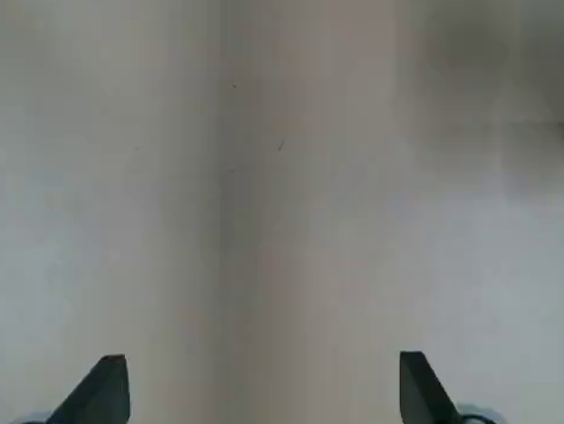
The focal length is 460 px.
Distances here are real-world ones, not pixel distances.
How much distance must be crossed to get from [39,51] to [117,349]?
16.36 inches

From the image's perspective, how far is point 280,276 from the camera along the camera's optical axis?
2.070 feet

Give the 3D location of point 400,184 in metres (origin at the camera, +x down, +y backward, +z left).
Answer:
(-0.038, -0.610, -0.158)

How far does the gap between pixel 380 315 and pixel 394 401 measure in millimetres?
127

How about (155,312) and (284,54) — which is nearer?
(284,54)

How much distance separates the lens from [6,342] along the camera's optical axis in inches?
25.79

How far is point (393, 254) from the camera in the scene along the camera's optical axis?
62.2 cm

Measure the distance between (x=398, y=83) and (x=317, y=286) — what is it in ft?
0.95

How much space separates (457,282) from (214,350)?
0.35 m

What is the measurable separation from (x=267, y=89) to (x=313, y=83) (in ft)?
0.20

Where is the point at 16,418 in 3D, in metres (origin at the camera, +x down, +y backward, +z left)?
(0.292, -0.668, 0.376)

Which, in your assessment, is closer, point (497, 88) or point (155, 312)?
point (497, 88)

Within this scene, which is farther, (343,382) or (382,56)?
(343,382)

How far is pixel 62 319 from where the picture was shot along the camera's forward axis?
0.65 meters

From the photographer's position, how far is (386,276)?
62.6cm

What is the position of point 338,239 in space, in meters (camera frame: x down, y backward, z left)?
(0.037, -0.622, -0.076)

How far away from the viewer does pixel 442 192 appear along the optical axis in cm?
60.9

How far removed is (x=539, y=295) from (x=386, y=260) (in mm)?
217

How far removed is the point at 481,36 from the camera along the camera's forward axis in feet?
1.91

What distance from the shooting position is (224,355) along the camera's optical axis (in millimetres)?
647

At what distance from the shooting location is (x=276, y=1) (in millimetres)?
586
